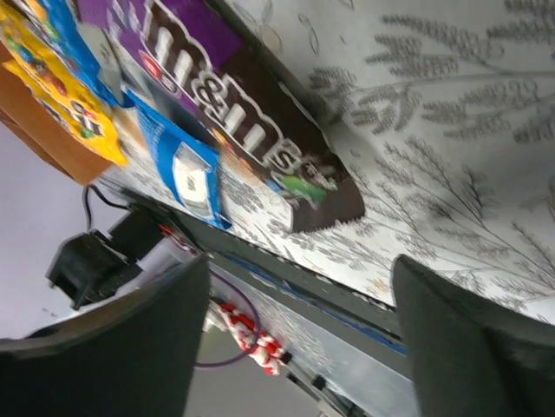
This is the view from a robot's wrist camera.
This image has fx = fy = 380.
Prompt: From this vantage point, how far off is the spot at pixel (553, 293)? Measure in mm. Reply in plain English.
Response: The z-distance from the camera to the spot at pixel (553, 293) is 117 millimetres.

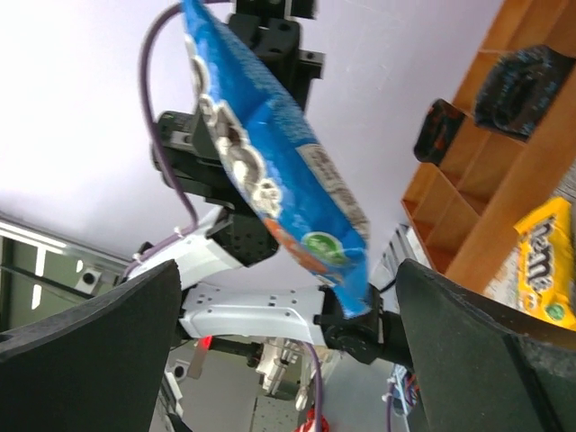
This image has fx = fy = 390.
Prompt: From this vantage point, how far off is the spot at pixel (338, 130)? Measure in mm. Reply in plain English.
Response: The z-distance from the camera to the spot at pixel (338, 130) is 716 millimetres.

